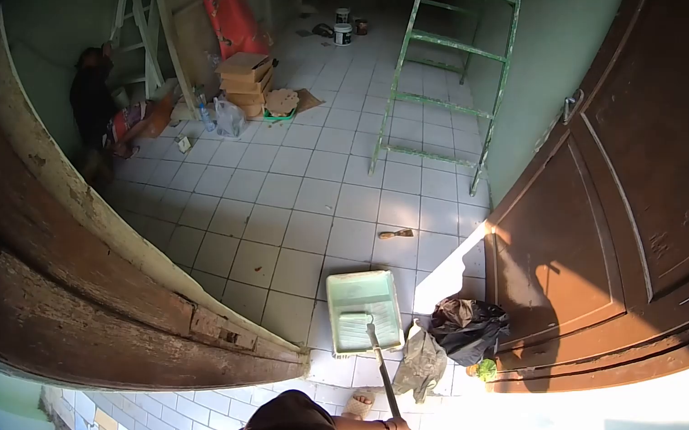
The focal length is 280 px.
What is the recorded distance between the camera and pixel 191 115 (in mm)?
1713

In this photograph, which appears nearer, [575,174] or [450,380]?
[575,174]

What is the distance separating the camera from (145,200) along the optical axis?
4.821 feet

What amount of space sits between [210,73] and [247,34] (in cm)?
37.2

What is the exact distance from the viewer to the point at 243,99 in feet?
5.383

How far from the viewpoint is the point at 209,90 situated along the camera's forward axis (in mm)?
1637

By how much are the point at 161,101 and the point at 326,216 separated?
1576mm

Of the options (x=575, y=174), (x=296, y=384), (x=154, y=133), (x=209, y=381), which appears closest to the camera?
(x=209, y=381)

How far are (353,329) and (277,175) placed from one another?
923mm

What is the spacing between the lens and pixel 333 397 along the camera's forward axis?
3.567 ft

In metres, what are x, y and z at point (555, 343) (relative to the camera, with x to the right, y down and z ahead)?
(0.620, 0.390, 0.593)

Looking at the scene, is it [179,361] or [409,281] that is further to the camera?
[409,281]

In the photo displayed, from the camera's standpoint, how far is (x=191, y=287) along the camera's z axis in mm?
273

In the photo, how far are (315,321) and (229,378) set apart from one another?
2.884ft

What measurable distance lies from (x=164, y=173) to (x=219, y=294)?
3.032 ft

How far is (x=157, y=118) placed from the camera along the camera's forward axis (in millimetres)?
1634

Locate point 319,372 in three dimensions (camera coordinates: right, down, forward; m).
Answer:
(-0.115, 0.645, 1.014)

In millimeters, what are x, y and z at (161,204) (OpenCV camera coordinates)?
(-1127, -68, 1449)

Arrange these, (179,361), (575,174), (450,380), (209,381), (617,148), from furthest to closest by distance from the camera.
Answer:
(450,380) → (575,174) → (617,148) → (209,381) → (179,361)

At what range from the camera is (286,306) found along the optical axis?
1143mm

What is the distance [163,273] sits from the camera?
0.721 feet

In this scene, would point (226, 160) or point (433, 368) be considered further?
point (226, 160)

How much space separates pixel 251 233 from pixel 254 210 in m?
0.141
